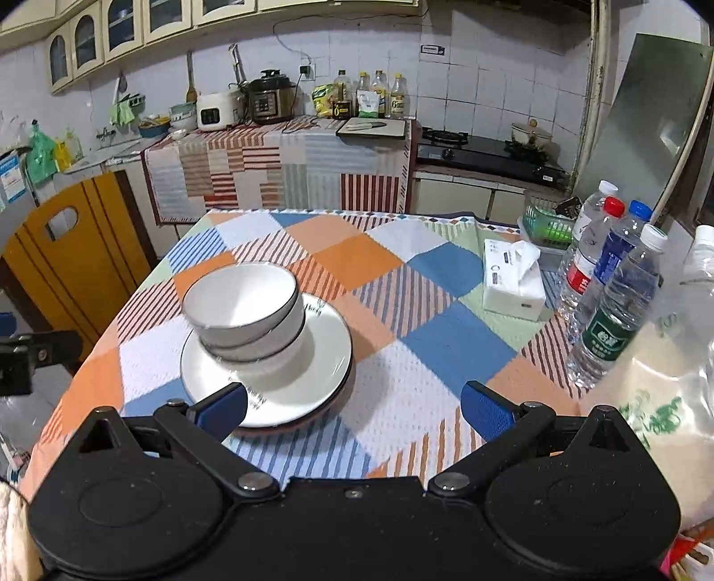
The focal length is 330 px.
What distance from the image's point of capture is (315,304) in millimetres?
442

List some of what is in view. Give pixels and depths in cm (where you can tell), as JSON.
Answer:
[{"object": "printed plastic bag", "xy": [661, 385]}, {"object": "bowls", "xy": [243, 308]}, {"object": "green basket", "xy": [547, 228], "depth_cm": 50.3}, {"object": "tissue box", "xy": [513, 286], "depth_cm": 44.9}]

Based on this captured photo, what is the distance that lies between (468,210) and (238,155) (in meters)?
1.080

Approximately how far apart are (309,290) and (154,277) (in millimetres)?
324

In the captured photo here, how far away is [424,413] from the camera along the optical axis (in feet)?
1.201

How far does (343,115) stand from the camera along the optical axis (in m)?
1.456

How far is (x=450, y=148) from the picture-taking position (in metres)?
1.303

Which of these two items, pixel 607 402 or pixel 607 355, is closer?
pixel 607 402

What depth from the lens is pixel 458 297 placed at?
50.8 cm

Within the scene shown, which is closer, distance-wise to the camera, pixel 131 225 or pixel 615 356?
pixel 615 356

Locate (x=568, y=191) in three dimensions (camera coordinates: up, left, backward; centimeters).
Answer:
(47.4, -85.5, -105.4)

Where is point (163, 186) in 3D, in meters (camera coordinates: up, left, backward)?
(0.675, 1.021, -1.503)

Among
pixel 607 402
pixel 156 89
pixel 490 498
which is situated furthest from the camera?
pixel 156 89

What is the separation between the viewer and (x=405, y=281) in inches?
21.37

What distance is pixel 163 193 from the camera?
1.533 meters

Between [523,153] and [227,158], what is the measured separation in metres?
1.395

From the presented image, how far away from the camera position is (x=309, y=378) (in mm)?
376

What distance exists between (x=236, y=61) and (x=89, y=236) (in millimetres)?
1445
